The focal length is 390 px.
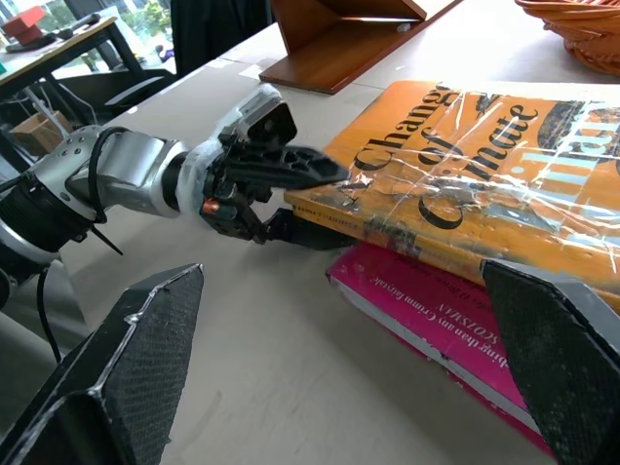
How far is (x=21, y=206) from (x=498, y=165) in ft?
1.097

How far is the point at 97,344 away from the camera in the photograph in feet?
0.205

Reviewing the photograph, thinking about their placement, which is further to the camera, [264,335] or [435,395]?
[264,335]

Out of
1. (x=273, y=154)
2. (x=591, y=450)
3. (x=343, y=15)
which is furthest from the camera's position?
(x=343, y=15)

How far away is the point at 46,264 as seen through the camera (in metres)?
0.313

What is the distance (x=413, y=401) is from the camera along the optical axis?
0.638ft

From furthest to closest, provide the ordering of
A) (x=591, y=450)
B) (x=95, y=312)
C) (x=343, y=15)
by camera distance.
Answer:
(x=343, y=15) > (x=95, y=312) > (x=591, y=450)

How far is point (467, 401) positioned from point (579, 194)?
4.60 inches

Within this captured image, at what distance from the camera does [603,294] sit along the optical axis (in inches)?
5.83

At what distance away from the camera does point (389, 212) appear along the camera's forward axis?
221 mm

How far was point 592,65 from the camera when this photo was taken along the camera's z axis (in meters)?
0.357

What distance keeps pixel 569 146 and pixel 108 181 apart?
0.309 m

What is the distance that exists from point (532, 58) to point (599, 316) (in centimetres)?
43.2

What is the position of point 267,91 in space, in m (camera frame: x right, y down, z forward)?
(-0.033, -0.109, 0.292)

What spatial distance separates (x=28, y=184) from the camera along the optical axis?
28.5 centimetres

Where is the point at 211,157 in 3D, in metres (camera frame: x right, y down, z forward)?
(-0.070, -0.053, 0.269)

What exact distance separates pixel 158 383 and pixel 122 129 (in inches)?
11.04

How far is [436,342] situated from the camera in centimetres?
18.5

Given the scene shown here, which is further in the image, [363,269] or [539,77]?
[539,77]

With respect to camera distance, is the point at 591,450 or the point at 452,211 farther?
the point at 452,211

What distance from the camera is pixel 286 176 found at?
0.242m

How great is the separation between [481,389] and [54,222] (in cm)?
31.6

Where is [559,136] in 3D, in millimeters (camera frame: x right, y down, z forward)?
(146, -56, 223)
